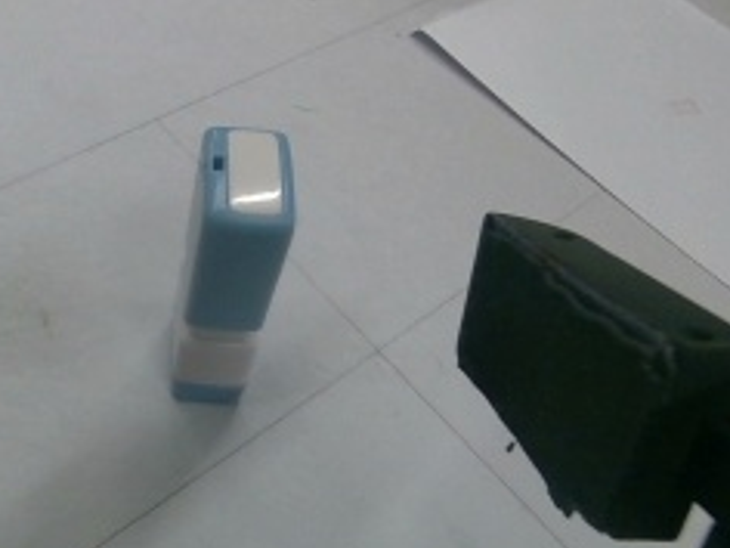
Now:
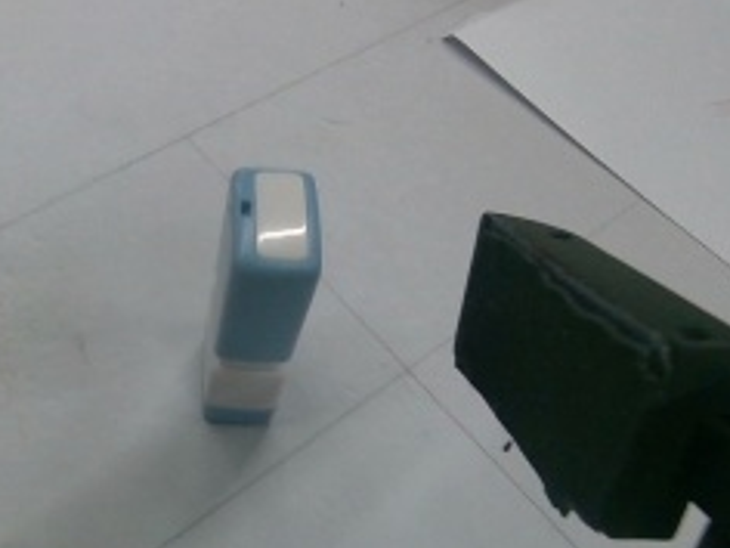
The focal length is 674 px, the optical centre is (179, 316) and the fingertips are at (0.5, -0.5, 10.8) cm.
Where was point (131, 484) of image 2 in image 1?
[97, 462]
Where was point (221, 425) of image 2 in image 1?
[190, 403]
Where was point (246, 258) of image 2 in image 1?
[218, 214]
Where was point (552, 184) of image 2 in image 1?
[517, 174]
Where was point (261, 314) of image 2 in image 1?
[232, 277]
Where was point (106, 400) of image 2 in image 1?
[72, 378]
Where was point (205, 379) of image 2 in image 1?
[174, 354]
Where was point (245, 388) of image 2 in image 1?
[215, 360]
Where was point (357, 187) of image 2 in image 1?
[326, 174]
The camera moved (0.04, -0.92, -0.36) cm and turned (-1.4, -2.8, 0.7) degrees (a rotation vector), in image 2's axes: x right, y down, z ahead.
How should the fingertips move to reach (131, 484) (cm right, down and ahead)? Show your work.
Match in image 1: (97, 462)
Lens distortion: small
With the camera's turn undone = (97, 462) rotated by (1.4, 2.8, -0.7) degrees = (132, 445)
Shift in y = 445 - 484 = -39 px
Pixels from centre = 445 - 316 = 129 px
Depth = (focal length * move down - pixels from centre * move ahead) / shift = (674 * (-0.92) - 129 * (-0.36)) / (-39) = (-620.08 - (-46.44)) / (-39) = -573.64 / (-39) = 14.7 cm
Right of the camera = (x - centre x) * depth / focal length = (131 - 179) * 14.7 / 674 = -1.0 cm
Down from the camera = (y - centre y) * depth / focal length = (484 - 316) * 14.7 / 674 = 3.7 cm
From the fingertips = (right, down, depth) - fingertips = (-1.0, 3.7, 14.7) - (0.5, -0.5, 10.8) = (-1.5, 4.2, 3.9) cm
Between the fingers? no
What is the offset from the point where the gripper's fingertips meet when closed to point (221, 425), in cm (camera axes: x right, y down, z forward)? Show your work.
Match in image 1: (190, 403)
Lens distortion: small
With the camera's turn undone = (190, 403) rotated by (1.4, 2.8, -0.7) degrees = (224, 386)
Shift in y = 386 - 425 = -39 px
Pixels from centre = 386 - 316 = 70 px
Depth = (focal length * move down - pixels from centre * move ahead) / shift = (674 * (-0.92) - 70 * (-0.36)) / (-39) = (-620.08 - (-25.2)) / (-39) = -594.88 / (-39) = 15.3 cm
Right of the camera = (x - centre x) * depth / focal length = (221 - 179) * 15.3 / 674 = 1.0 cm
Down from the camera = (y - centre y) * depth / focal length = (425 - 316) * 15.3 / 674 = 2.5 cm
From the fingertips = (right, down, depth) - fingertips = (1.0, 2.5, 15.3) - (0.5, -0.5, 10.8) = (0.5, 3.0, 4.5) cm
Between the fingers? no
